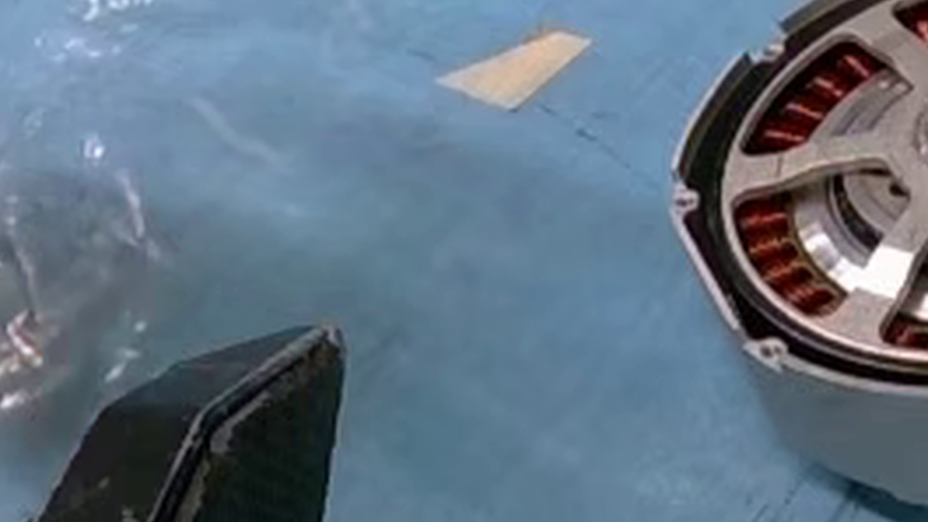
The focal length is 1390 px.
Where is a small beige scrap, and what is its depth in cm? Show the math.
Pixel: (502, 82)
Edge pixels: (468, 97), (590, 43)
Size in the image = √((590 − 468)² + (97 − 43)²) = 133 px
Actual size ≈ 2.9 cm
Distance = focal length × actual size ÷ size in the image = 1390 × 2.9 ÷ 133 = 30.3 cm
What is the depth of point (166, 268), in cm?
28.9
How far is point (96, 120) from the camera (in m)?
0.347
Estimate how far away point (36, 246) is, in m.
0.313
